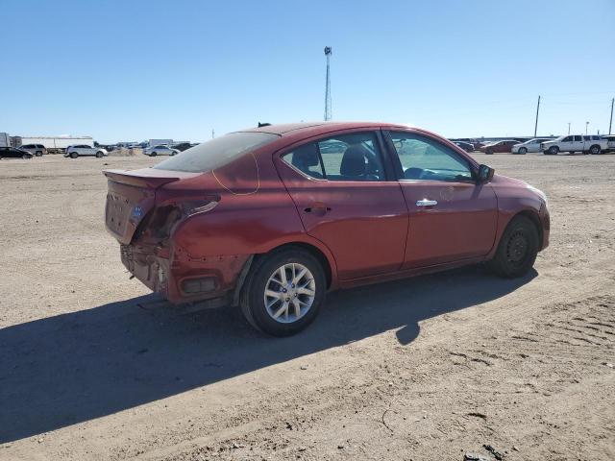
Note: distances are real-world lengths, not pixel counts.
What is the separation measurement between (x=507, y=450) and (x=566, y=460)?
279 millimetres

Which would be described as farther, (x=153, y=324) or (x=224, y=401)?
(x=153, y=324)

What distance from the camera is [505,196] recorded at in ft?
17.7

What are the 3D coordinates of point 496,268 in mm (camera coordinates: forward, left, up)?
(5586, -2108, -424)

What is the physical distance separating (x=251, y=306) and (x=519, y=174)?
21.2 metres

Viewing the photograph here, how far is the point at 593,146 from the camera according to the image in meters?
47.4

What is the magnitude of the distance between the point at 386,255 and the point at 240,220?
4.92 ft

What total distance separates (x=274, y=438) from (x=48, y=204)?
37.8 ft

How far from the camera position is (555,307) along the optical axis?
4707 mm

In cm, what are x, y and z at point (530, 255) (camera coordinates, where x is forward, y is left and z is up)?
(568, -254, -29)

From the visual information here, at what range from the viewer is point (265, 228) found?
3.83m

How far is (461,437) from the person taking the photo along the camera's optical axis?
2734 millimetres

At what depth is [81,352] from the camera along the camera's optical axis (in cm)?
388

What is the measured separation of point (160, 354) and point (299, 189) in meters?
1.69

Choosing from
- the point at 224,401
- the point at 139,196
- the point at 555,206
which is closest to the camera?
the point at 224,401

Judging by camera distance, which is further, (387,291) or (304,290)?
(387,291)

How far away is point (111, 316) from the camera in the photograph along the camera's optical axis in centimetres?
463

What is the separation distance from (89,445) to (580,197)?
13605mm

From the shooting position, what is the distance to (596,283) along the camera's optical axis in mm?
5449

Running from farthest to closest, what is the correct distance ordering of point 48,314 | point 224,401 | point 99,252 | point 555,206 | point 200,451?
point 555,206 → point 99,252 → point 48,314 → point 224,401 → point 200,451

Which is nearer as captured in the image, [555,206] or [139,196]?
[139,196]

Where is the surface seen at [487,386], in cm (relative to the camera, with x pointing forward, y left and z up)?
(327, -118, -102)

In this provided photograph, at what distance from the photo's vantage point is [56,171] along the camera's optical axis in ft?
85.7
